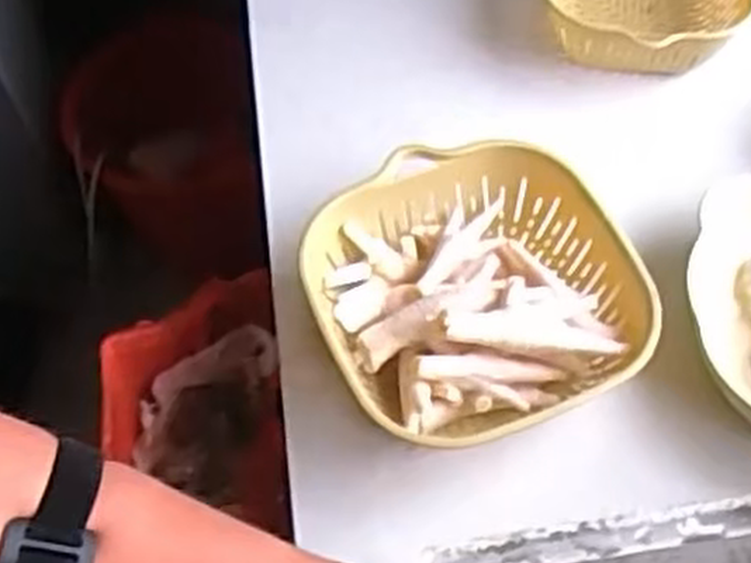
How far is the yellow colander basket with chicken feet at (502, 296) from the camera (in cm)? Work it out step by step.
Edges: (331, 357), (609, 217)
True size ≈ 20.2 cm
Size in the image = sqrt((609 - 331)^2 + (357 - 217)^2) = 311 px
Focal length ≈ 1010 px
Distance from the camera = focal length * true size / size in the image = 1010 * 20.2 / 311 = 65.6 cm
